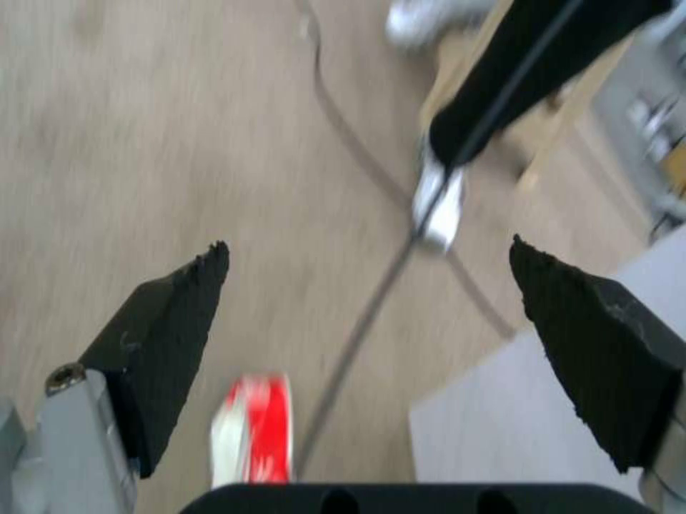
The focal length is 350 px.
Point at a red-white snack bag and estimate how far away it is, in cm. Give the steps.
Pixel: (254, 420)
Edges: (210, 432), (291, 430)
Size in pixels = √((291 − 210)² + (432 − 430)²) = 81 px
Real size ≈ 9.6 cm
Distance = focal length × real size / size in pixels = 350 × 9.6 / 81 = 41.5 cm
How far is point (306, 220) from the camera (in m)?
0.602
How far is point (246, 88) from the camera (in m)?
0.665
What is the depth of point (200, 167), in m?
0.557
